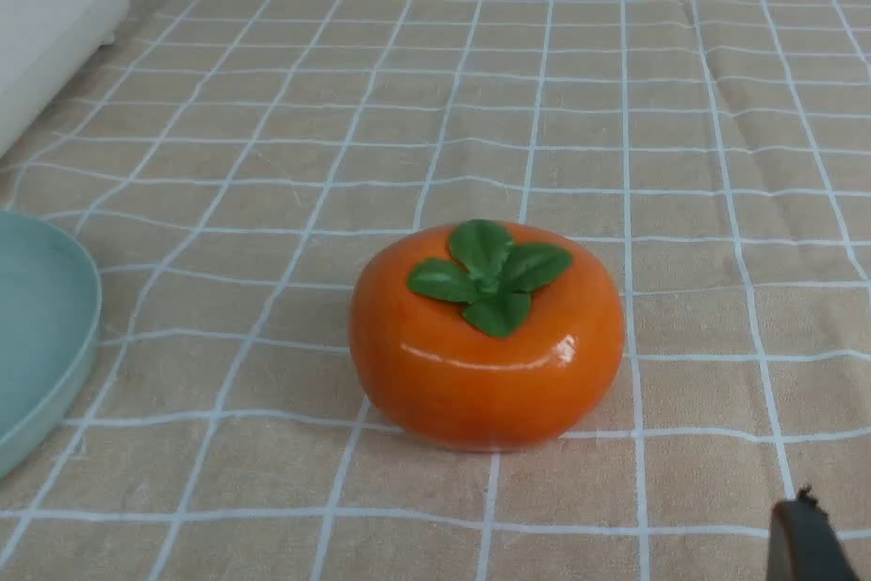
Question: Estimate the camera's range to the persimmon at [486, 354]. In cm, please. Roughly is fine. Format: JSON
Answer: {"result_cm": 25}

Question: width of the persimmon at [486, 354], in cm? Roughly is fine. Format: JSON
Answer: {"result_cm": 9}

